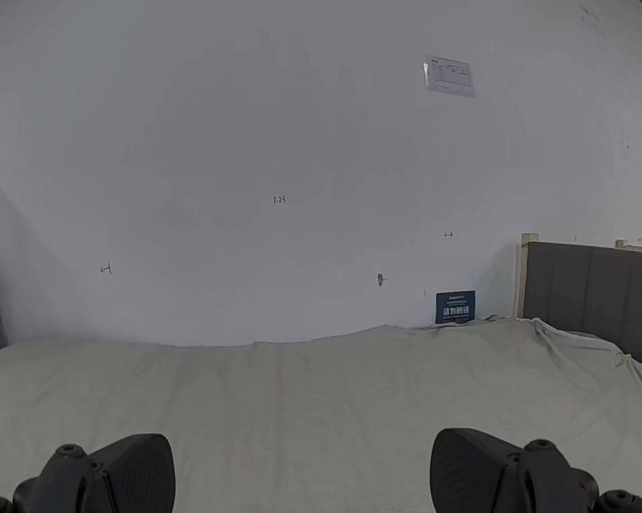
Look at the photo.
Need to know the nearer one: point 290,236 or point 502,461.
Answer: Point 502,461.
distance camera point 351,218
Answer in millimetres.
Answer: About 1087 millimetres.
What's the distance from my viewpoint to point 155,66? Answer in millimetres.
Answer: About 951 millimetres.
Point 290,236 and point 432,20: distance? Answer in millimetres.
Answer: About 1099 millimetres.
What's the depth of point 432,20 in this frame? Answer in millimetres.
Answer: About 1082 millimetres.
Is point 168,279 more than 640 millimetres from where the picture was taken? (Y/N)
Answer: Y.
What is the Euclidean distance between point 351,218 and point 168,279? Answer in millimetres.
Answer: About 655 millimetres.
